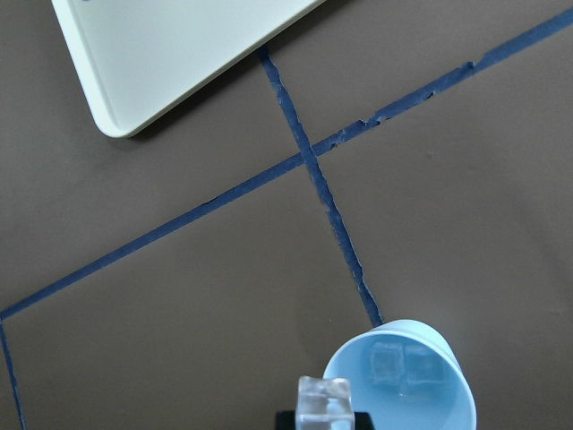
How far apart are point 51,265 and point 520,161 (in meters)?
0.434

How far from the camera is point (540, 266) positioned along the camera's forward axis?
25.9cm

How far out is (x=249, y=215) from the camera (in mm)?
340

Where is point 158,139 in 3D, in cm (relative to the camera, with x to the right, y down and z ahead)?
(-11.8, -6.8, 37.9)

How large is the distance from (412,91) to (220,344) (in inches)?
9.80

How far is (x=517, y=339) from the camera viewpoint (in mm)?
263

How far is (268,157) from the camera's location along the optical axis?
335 millimetres

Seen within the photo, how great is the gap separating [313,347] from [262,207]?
0.116 meters

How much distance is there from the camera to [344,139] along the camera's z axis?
311 millimetres

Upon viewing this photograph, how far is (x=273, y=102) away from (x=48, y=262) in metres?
0.291

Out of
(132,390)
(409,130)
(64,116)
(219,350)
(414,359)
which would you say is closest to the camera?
(414,359)

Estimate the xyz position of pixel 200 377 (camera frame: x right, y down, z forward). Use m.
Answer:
(-0.074, 0.140, 0.353)

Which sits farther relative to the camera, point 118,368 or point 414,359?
point 118,368

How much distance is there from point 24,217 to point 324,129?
1.132ft

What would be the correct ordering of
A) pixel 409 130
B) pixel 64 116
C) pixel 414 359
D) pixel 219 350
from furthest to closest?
pixel 64 116
pixel 219 350
pixel 409 130
pixel 414 359

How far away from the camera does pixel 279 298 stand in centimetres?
32.7

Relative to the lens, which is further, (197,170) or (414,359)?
(197,170)

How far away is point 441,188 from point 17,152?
441 mm

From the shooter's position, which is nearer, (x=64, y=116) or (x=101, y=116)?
(x=101, y=116)

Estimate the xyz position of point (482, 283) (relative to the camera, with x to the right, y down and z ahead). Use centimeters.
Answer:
(12.8, 4.6, 27.2)

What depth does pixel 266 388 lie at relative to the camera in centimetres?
32.9

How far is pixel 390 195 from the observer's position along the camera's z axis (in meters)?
0.296

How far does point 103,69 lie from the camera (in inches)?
16.05
